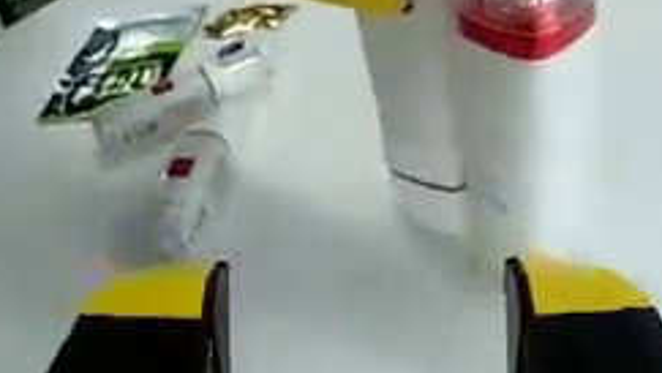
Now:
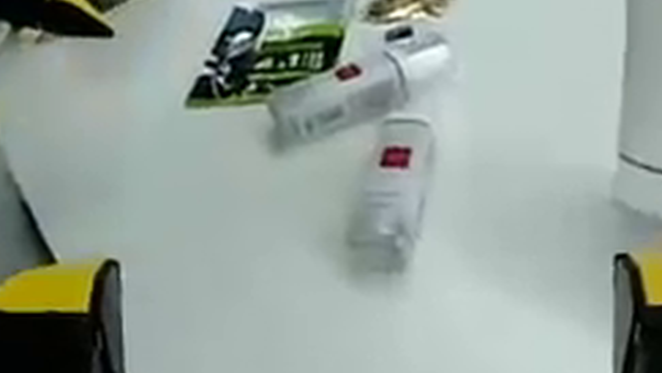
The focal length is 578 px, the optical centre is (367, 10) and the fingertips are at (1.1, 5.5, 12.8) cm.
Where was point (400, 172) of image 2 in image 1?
[182, 182]
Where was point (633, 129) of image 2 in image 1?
[393, 141]
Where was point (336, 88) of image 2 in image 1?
[151, 102]
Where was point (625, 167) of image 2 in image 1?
[398, 181]
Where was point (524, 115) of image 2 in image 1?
[328, 127]
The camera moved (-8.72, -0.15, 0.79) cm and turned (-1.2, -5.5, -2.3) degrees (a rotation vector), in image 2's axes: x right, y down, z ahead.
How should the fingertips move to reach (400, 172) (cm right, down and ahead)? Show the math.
Same point in image 1: (182, 182)
Lens distortion: too large to triangulate
Estimated depth ≈ 27.3 cm
Right of the camera ≈ 1.6 cm
Down from the camera ≈ 7.9 cm
Offset = (right, down, depth) - fingertips = (1.6, 7.9, 27.3) - (1.1, 5.5, 12.8) = (0.5, 2.4, 14.5) cm
Would closing now pinch that exact spot? no
